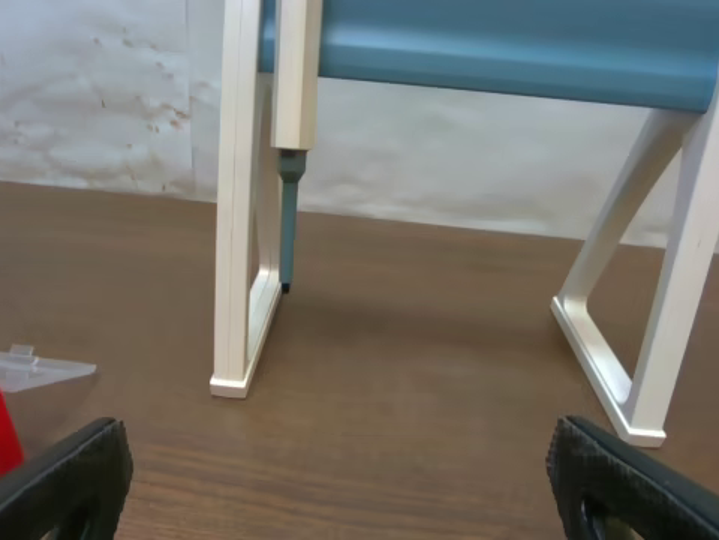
The distance from the camera to the point at 565,249 is 59.0 cm.
Checking the point at 71,129 against the point at 700,342, the farther from the camera turns out to be the point at 71,129.
The depth of the point at 662,101 is 27.8 cm.
From where the picture was taken, the point at 465,246 is about 57.5 cm away.
Seen from the camera, the point at 199,188 lies at a depth of 61.4 cm.
The camera's distance to the point at 327,437 comes out to 31.6 cm.
